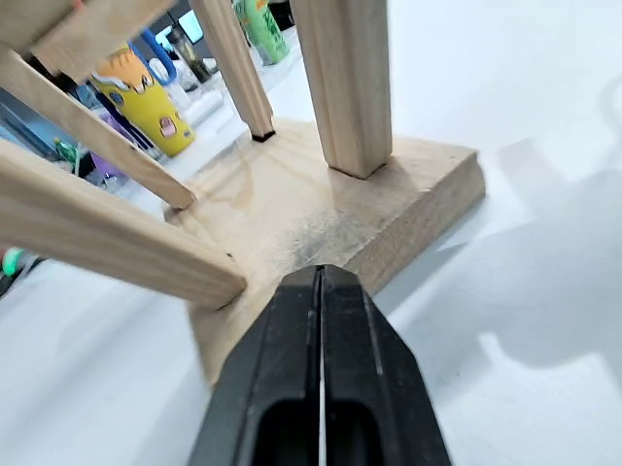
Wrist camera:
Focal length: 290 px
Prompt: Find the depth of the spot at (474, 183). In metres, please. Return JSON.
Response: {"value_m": 0.123}

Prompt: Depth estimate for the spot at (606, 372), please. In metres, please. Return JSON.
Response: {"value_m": 0.077}

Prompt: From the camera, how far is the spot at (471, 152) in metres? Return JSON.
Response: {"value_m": 0.118}

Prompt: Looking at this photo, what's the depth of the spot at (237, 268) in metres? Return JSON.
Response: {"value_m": 0.135}

